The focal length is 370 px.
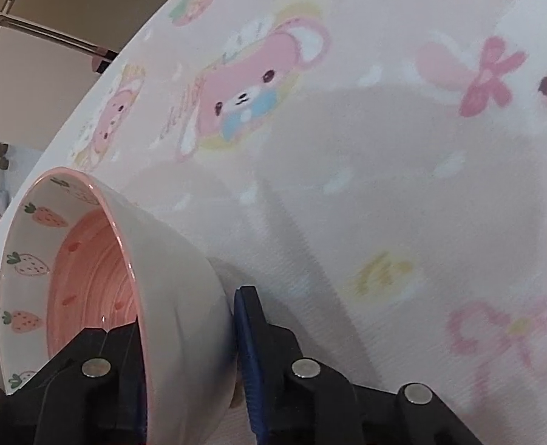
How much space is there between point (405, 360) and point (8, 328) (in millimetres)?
164

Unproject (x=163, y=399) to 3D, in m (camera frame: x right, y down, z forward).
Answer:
(-0.022, 0.039, 0.073)

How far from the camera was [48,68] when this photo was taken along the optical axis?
1322mm

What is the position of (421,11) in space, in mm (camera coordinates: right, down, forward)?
(58, -74, 113)

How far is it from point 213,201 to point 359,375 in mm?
93

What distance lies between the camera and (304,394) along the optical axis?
76 mm

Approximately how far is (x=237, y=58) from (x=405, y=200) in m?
0.100

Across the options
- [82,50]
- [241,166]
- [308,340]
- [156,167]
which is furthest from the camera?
[82,50]

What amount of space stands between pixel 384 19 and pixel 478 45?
1.48 inches

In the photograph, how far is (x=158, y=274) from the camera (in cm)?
8.6

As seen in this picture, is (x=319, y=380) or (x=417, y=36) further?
(x=417, y=36)

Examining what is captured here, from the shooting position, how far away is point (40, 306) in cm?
14.5

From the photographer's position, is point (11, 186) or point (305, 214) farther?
point (11, 186)

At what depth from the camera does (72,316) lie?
0.153 meters

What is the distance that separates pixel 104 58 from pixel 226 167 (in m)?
1.363

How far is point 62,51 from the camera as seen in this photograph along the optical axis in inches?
50.86

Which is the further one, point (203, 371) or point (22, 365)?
point (22, 365)

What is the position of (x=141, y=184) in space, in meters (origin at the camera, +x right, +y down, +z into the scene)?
(-0.071, -0.020, 0.192)

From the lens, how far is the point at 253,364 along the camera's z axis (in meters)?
0.084

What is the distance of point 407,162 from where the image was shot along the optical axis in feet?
0.378

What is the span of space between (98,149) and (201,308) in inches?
6.85

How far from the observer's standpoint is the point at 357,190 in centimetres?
12.4

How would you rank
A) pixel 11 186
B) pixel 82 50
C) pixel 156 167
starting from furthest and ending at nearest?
pixel 11 186
pixel 82 50
pixel 156 167
